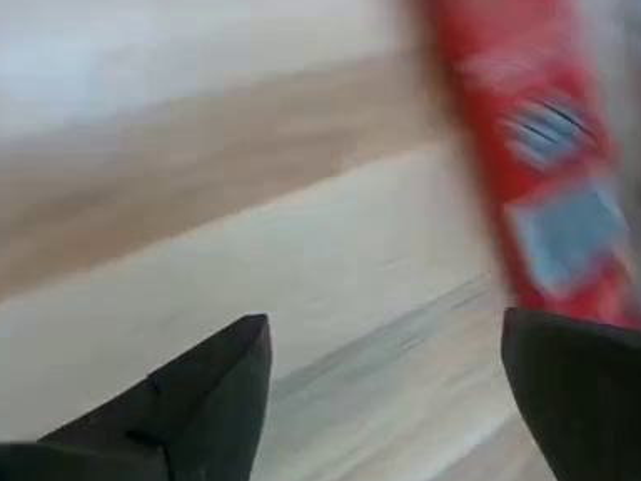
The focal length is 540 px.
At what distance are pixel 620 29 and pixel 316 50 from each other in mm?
142

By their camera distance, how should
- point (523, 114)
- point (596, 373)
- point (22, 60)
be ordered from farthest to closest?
1. point (523, 114)
2. point (22, 60)
3. point (596, 373)

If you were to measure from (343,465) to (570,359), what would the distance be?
0.398 feet

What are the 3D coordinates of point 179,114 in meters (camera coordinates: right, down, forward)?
(-0.039, -0.035, 0.152)

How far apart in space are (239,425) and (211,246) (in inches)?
3.08

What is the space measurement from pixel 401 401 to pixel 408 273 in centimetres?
4.5

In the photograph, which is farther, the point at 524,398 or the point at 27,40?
the point at 27,40

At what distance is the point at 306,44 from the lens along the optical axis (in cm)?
16.8

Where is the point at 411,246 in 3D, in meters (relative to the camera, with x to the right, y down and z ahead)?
(0.032, 0.002, 0.188)

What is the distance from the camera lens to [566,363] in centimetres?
7.7

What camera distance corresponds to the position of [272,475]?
168mm

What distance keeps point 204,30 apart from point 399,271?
3.85 inches

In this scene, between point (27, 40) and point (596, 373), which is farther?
point (27, 40)

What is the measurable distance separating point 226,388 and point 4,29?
11.0 centimetres

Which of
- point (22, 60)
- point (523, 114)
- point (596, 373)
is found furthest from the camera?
point (523, 114)

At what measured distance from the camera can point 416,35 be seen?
0.185m

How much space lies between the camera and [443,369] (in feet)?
0.638

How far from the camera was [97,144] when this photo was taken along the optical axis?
144 millimetres

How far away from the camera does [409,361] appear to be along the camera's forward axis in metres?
0.189

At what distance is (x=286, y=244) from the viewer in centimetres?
16.8

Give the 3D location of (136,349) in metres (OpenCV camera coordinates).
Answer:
(-0.051, 0.030, 0.150)

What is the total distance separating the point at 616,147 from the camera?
22.3 cm

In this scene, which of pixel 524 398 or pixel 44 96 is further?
pixel 44 96
